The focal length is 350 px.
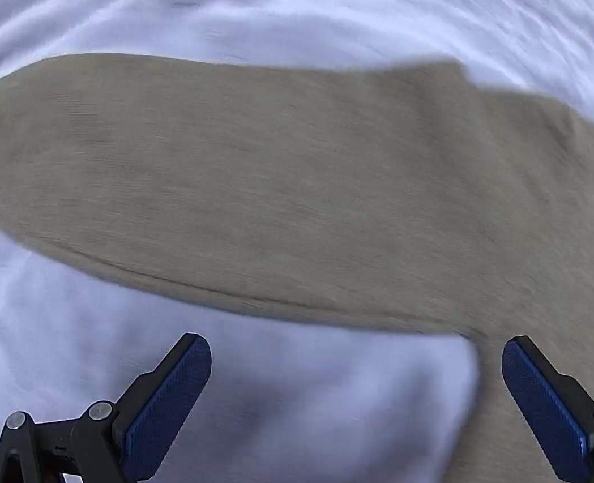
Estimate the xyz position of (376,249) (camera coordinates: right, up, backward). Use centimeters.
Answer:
(3.7, -0.4, -16.2)

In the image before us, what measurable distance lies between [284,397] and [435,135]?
15.7 cm

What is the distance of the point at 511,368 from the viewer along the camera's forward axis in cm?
9.1

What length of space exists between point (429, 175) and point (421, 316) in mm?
74

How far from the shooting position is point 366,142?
0.177m

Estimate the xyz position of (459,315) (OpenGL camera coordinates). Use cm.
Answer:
(7.7, -3.6, -15.3)

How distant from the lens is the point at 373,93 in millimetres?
185

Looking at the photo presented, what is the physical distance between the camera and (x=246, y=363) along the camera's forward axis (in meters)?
0.145

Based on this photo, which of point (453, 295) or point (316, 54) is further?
point (316, 54)

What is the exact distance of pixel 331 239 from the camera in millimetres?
163

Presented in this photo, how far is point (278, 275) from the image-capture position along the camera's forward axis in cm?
15.7

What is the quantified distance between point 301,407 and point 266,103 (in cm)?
15.3

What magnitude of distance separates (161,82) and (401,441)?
22.7cm

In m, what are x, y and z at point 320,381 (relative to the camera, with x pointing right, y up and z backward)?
(0.009, -0.061, -0.144)

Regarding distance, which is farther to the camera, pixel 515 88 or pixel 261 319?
pixel 515 88

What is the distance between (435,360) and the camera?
14.9cm

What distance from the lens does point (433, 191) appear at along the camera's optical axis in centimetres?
17.0

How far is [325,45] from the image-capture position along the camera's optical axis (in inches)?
7.56

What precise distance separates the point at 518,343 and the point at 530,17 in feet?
1.004

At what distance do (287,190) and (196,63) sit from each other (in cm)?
10.1
